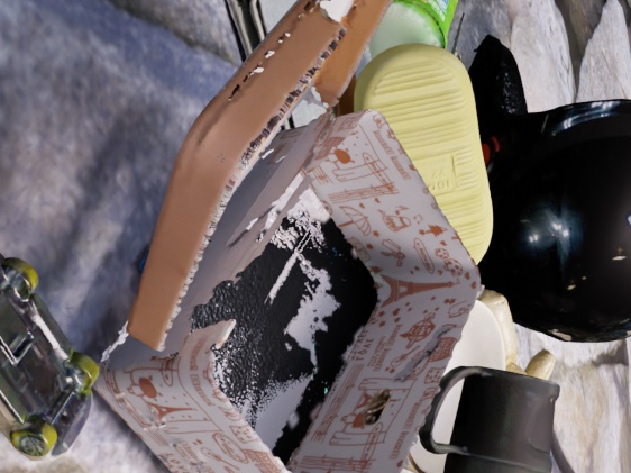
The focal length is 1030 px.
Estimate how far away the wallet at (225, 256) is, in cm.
55.9
